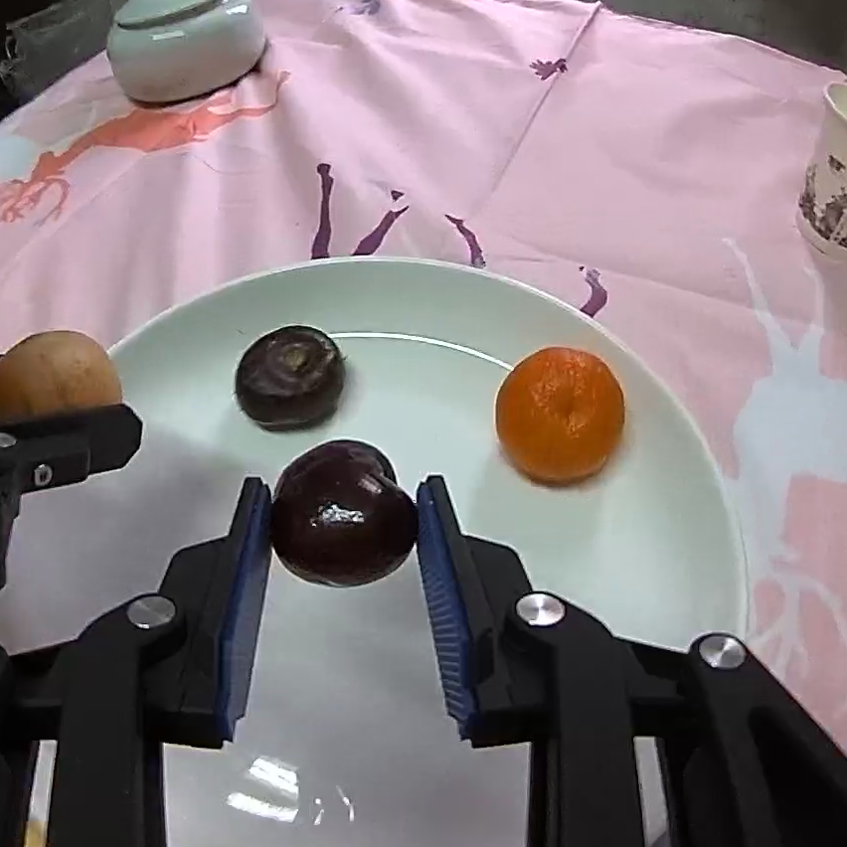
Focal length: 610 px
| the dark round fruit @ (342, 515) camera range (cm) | 11.8 |
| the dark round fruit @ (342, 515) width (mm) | 28 |
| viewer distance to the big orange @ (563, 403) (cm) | 18.9 |
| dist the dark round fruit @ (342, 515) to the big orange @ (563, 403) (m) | 0.101 |
